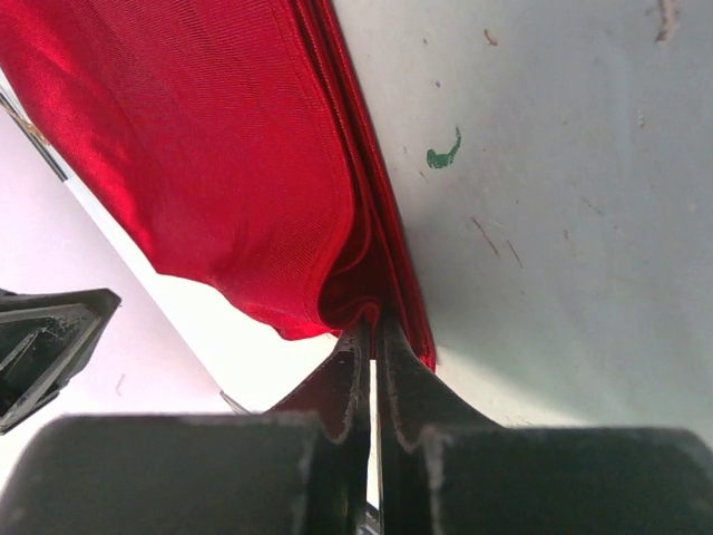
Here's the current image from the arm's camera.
is the point at column 526, row 195 closer than 4 cm to the camera
True or false?
Answer: False.
If I'm looking through this camera, how far away is the point at column 448, row 41? In centimetres, please. Digits only.
Answer: 7.4
What depth does the camera see the point at column 176, row 142 at? In centimetres, please. Digits only.
Answer: 18.5
Please determine how far apart the point at column 348, row 361 and the point at column 526, row 195 are. In centimetres, please. Digits only.
Answer: 5.0
Measured from the camera, is the point at column 348, row 361 farther than the point at column 411, row 408? True or false?
Answer: True.
Say the depth of the point at column 418, row 300. In centimetres, please. Digits only.
Answer: 12.8
Depth estimate for the point at column 226, row 71, please. In centimetres, please. Digits only.
Answer: 12.7
How far are the point at column 448, row 41 and the point at column 176, row 142 from each other? In centimetres, please. Digits only.
Answer: 13.8
